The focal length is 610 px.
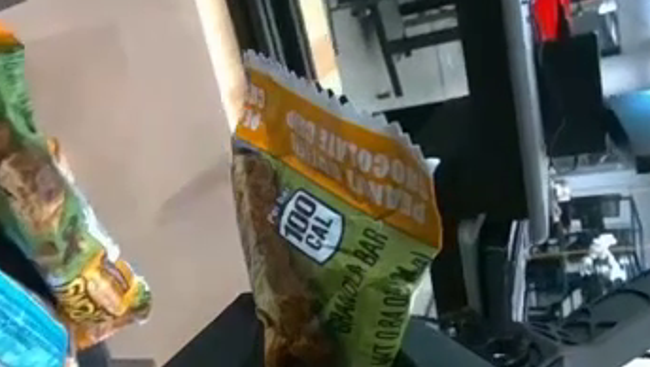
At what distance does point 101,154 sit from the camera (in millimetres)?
253

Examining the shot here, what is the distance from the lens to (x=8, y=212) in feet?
0.535

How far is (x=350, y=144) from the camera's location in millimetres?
82

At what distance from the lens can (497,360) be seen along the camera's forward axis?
41.5cm

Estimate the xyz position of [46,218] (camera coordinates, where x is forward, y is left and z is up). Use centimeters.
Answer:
(16.7, 8.0, -1.0)

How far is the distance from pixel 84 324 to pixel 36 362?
2.5 centimetres

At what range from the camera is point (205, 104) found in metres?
0.336

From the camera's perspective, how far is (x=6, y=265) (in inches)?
6.94

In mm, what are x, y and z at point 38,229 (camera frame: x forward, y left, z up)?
(167, 82, -13)

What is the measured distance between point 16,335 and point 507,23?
0.630 metres

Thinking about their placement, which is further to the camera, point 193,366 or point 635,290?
point 635,290

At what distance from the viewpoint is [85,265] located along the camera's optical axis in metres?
0.190

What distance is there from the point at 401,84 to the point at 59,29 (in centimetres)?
350.2

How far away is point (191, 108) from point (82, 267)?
151 millimetres

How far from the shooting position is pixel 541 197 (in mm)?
734

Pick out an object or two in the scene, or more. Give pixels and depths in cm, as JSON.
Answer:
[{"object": "green-and-orange granola bar", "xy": [322, 277], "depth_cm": 8.3}]

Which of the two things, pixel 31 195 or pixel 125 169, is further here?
pixel 125 169

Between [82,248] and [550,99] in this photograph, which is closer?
[82,248]
